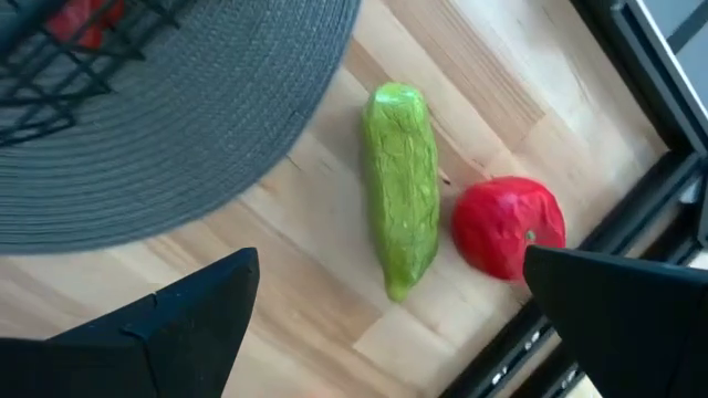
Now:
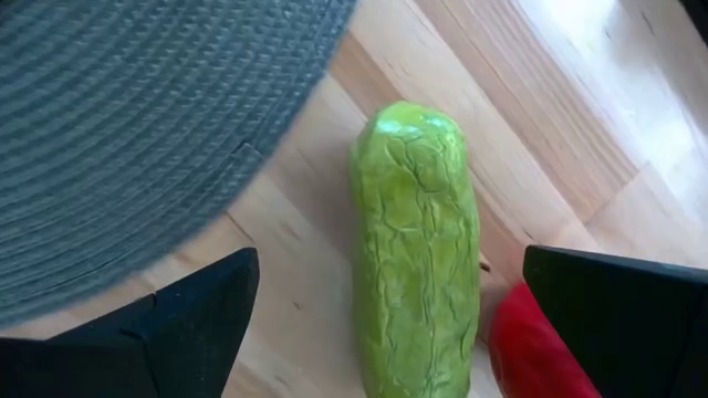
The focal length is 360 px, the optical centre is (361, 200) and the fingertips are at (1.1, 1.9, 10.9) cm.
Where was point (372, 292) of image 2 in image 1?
[379, 191]
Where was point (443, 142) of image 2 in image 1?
[412, 105]
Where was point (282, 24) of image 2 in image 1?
[312, 37]
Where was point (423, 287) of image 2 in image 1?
[406, 185]
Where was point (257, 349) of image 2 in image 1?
[309, 240]
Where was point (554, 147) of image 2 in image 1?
[487, 100]
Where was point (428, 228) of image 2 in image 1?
[407, 152]
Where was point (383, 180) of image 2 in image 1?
[381, 127]
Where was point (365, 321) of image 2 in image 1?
[375, 210]
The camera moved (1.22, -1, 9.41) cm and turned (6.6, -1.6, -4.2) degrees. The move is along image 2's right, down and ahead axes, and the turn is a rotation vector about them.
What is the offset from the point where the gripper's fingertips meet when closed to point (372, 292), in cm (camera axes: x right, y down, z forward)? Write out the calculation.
Same point in image 1: (379, 191)
Lens distortion: small
Without the rotation = (379, 191) rotated by (-6.6, 1.6, 4.2) degrees = (388, 234)
Disparity in y = 234 - 292 = -58 px
Pixels from centre = 234 - 200 = 34 px
Depth = (focal length × move down - pixels from centre × move ahead) / disparity = (360 × (-1) - 34 × 9.41) / (-58) = (-360 - 319.94) / (-58) = -679.94 / (-58) = 11.7 cm
Right of the camera = (x - centre x) × depth / focal length = (372 - 361) × 11.7 / 360 = 0.4 cm
Down from the camera = (y - centre y) × depth / focal length = (292 - 200) × 11.7 / 360 = 3.0 cm
From the fingertips = (right, down, depth) - fingertips = (0.4, 3.0, 11.7) - (1.1, 1.9, 10.9) = (-0.7, 1.1, 0.8) cm
Between the fingers? maybe
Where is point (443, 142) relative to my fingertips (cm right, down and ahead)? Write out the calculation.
Same point in image 1: (412, 105)
Lens distortion: small
Without the rotation = (412, 105) rotated by (-6.6, 1.6, 4.2) degrees = (426, 152)
Disparity in x = 426 - 443 = -17 px
Pixels from centre = 426 - 361 = 65 px
Depth = (focal length × move right - pixels from centre × move ahead) / disparity = (360 × 1.22 - 65 × 9.41) / (-17) = (439.2 - 611.65) / (-17) = -172.45 / (-17) = 10.1 cm
Right of the camera = (x - centre x) × depth / focal length = (443 - 361) × 10.1 / 360 = 2.3 cm
Down from the camera = (y - centre y) × depth / focal length = (142 - 200) × 10.1 / 360 = -1.6 cm
From the fingertips = (right, down, depth) - fingertips = (2.3, -1.6, 10.1) - (1.1, 1.9, 10.9) = (1.2, -3.5, -0.8) cm
Between the fingers? no
